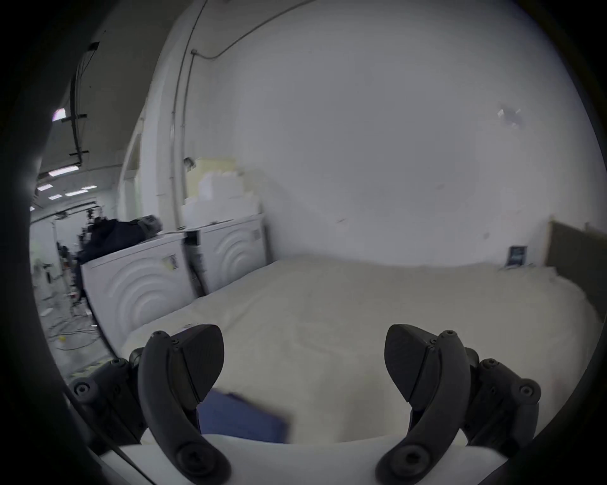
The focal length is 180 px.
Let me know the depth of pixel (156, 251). 67.4 cm.
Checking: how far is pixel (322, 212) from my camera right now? 123.8 cm.
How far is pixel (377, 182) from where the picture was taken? 101.3 cm.
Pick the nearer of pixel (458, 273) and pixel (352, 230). Pixel (458, 273).
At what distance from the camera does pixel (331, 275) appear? 98.1 cm.
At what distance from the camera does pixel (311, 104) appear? 106.0 cm.
